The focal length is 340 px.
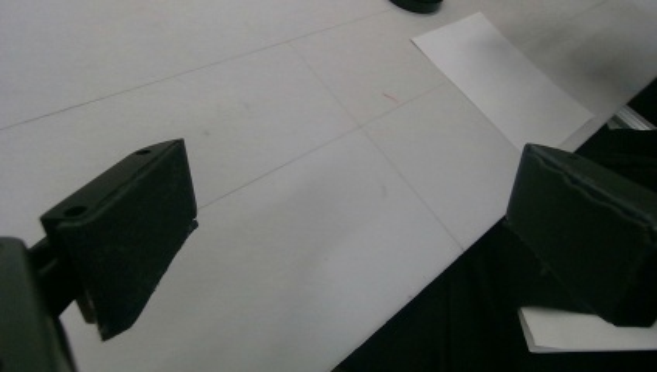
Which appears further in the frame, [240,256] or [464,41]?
[464,41]

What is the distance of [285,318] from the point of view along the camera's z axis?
0.17m

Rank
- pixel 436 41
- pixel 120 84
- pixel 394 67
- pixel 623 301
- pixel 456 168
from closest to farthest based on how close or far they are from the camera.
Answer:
pixel 623 301 < pixel 120 84 < pixel 456 168 < pixel 394 67 < pixel 436 41

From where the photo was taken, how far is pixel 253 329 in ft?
0.53

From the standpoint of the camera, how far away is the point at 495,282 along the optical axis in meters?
0.24

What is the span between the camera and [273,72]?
243mm

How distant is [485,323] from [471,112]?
16.1 centimetres

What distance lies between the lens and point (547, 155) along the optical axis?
0.08 m

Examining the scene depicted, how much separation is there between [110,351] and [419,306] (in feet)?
0.50

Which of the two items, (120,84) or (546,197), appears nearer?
(546,197)

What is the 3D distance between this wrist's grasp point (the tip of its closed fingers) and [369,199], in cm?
10.8

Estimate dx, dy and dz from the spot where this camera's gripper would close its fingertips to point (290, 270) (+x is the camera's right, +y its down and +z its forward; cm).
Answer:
(-2.5, 5.0, 7.2)

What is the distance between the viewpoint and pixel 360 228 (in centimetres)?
20.2

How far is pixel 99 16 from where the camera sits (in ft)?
0.75

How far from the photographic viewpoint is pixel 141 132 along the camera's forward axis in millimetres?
196

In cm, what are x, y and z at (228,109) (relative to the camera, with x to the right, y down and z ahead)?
(-6.5, -5.0, 21.8)

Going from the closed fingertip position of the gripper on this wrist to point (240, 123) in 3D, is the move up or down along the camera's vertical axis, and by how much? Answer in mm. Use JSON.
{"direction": "up", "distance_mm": 36}

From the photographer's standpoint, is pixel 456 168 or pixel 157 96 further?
pixel 456 168

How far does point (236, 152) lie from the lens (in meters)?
0.20

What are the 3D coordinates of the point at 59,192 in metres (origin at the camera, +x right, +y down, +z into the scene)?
(-0.137, 0.003, 0.170)

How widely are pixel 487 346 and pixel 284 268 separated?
0.507 feet

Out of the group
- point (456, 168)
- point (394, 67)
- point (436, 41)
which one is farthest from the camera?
point (436, 41)

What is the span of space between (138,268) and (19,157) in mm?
164

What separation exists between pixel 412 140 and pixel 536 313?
0.484ft

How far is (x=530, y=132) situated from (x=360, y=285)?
0.20 meters

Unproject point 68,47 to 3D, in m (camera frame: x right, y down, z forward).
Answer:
(-0.164, -0.088, 0.211)

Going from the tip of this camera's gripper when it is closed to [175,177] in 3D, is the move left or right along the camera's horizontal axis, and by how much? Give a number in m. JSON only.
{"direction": "left", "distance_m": 0.041}
